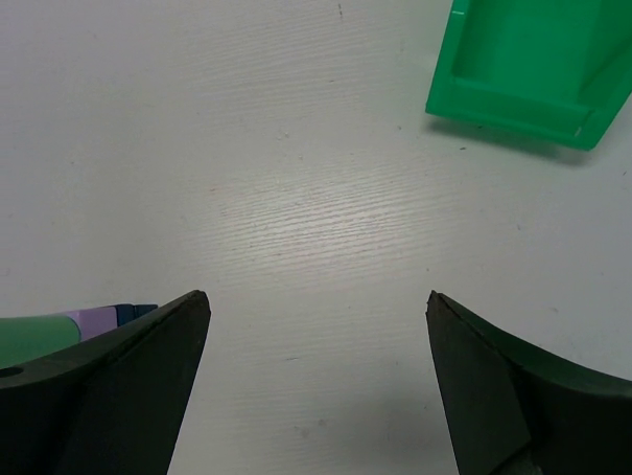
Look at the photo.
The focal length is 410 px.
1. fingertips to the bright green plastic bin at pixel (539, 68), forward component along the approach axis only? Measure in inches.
9.3 in.
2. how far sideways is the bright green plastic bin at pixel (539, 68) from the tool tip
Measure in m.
Something like 0.166 m right.
